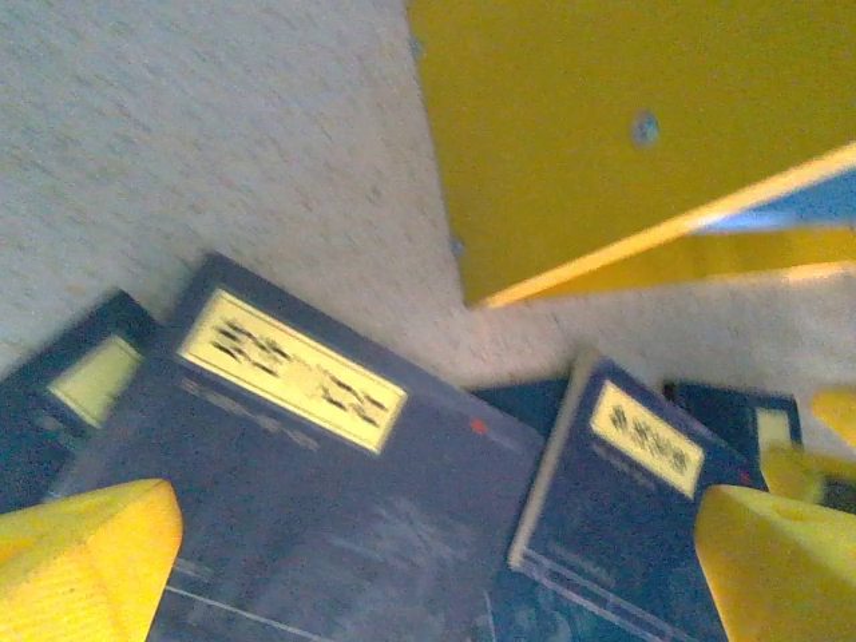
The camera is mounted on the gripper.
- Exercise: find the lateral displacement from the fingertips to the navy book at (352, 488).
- 36 mm left, more or less.
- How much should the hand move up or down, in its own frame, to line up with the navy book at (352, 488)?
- Move 96 mm down.
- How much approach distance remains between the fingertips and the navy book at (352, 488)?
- 101 mm or so.
